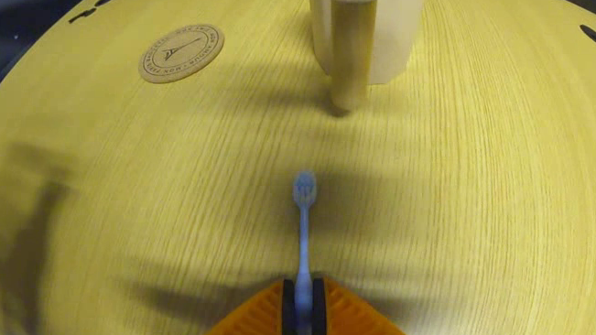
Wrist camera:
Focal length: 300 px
pixel (89, 119) depth value (millimeters) ... 231
pixel (209, 16) z distance from camera (millimeters) ... 287
lens-to-pixel (150, 155) distance (millimeters) ... 201
pixel (254, 252) observed depth (millimeters) ... 160
